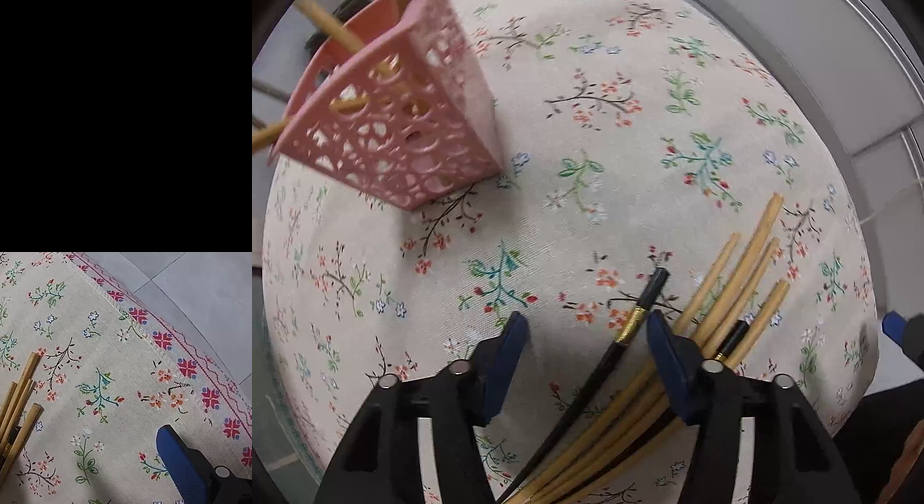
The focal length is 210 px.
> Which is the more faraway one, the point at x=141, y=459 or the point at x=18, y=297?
The point at x=18, y=297.
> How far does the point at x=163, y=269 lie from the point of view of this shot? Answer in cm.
44.6 cm.
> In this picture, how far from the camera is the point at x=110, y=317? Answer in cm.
16.9 cm.
